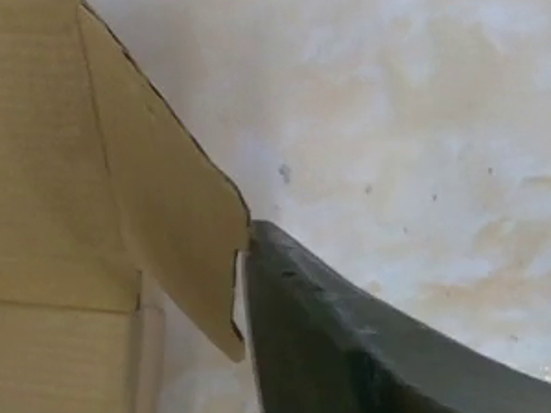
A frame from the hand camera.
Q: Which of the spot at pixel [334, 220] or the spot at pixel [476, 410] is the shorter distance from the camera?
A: the spot at pixel [476, 410]
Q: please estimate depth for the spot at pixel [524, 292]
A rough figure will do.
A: approx. 0.25 meters
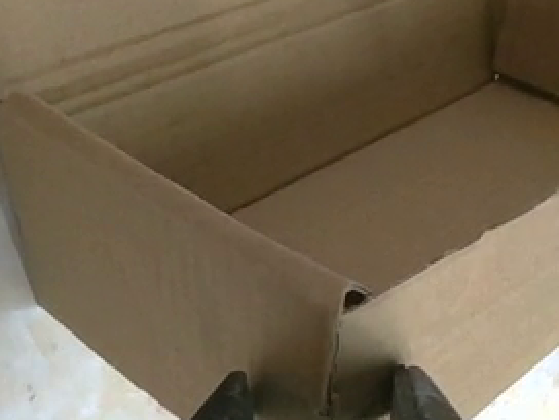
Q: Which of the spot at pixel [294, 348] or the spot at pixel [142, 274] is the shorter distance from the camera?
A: the spot at pixel [294, 348]
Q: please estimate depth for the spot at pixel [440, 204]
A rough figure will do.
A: approx. 0.24 meters
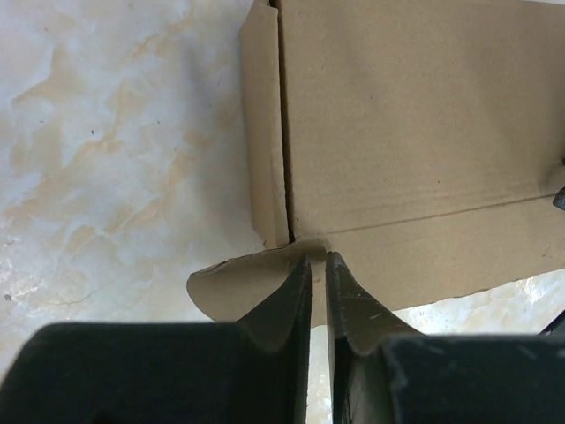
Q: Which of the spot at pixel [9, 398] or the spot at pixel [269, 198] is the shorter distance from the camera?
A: the spot at pixel [9, 398]
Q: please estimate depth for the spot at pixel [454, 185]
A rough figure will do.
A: approx. 0.16 meters
